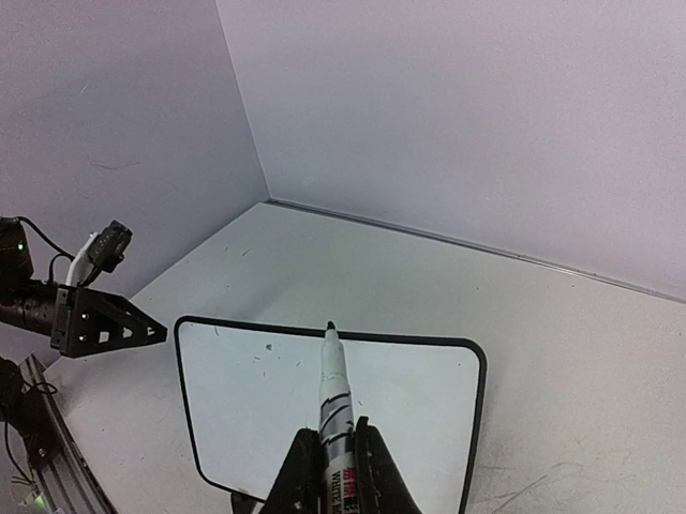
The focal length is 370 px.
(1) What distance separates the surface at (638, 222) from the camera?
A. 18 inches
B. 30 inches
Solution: A
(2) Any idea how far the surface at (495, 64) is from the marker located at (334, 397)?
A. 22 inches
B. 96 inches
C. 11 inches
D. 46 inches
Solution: A
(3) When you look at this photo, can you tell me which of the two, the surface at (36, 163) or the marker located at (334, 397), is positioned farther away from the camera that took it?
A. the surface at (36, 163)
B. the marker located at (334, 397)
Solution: A
